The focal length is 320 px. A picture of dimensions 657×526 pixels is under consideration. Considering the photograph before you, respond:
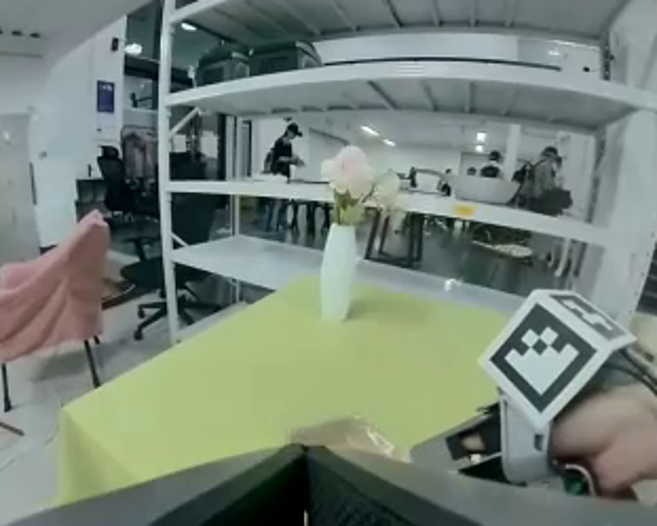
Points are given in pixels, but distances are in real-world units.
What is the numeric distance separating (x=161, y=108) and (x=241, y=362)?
141.9cm

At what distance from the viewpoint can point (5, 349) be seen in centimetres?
102.6

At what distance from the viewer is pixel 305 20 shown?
139.9cm

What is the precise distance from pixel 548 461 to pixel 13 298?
5.735ft

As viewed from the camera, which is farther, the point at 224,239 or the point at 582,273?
the point at 224,239

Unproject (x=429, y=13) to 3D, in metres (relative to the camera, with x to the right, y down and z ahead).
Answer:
(0.482, -1.141, 1.258)

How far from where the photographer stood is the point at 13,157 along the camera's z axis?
249.1 cm

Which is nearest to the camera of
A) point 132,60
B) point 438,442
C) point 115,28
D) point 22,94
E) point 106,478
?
point 438,442

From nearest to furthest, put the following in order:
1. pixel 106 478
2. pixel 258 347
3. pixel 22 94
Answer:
1. pixel 106 478
2. pixel 258 347
3. pixel 22 94

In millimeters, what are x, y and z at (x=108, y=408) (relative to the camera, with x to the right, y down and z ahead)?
(-303, 201, 353)

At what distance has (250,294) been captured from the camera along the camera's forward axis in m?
2.414

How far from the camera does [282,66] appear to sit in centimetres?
126.6

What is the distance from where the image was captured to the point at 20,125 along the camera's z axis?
8.147ft

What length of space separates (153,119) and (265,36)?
4.185 meters

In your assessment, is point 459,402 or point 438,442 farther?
point 459,402

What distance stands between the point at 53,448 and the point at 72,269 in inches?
32.71

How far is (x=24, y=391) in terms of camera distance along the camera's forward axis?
1.199m

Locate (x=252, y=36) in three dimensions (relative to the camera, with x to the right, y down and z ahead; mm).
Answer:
(-399, -1293, 1587)

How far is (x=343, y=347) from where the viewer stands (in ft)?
1.958

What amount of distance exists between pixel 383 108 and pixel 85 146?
4.122 m

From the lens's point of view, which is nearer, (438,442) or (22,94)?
(438,442)

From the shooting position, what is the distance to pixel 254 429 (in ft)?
1.218

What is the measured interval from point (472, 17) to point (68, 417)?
1.900m
